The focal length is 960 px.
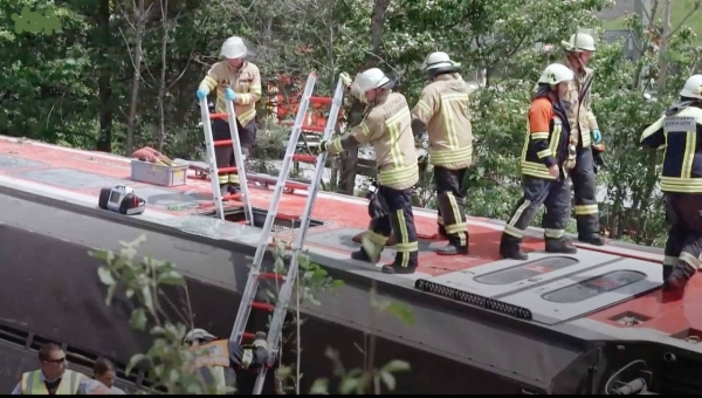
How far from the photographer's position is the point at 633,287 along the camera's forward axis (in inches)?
218

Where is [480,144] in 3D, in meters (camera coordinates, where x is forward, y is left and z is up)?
(12.20, -1.65, 0.69)

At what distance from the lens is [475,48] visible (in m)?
13.1

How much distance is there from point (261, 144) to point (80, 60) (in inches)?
131

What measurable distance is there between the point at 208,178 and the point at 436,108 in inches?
126

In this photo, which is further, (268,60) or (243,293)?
(268,60)

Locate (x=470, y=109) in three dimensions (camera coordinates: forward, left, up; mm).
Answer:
(12312, -1544, 1153)

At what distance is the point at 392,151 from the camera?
571cm

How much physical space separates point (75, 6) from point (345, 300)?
1169 centimetres

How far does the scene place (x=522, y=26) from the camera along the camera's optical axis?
1220 cm

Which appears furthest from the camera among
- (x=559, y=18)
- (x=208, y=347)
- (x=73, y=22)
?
(x=73, y=22)

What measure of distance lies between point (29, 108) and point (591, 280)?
1267cm

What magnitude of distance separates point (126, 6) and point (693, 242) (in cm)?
1211

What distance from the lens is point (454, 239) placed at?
6336 mm

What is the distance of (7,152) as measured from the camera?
9.38 metres

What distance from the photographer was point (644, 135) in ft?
19.1

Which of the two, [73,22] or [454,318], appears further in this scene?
[73,22]

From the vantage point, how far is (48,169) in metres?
8.50

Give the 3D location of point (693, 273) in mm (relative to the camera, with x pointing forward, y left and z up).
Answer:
(5414, -1938, -421)

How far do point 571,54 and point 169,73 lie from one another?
10.8 meters

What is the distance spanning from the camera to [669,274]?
549 cm

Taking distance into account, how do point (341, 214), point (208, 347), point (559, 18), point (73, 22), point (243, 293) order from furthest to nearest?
point (73, 22), point (559, 18), point (341, 214), point (243, 293), point (208, 347)

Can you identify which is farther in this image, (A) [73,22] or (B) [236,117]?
(A) [73,22]
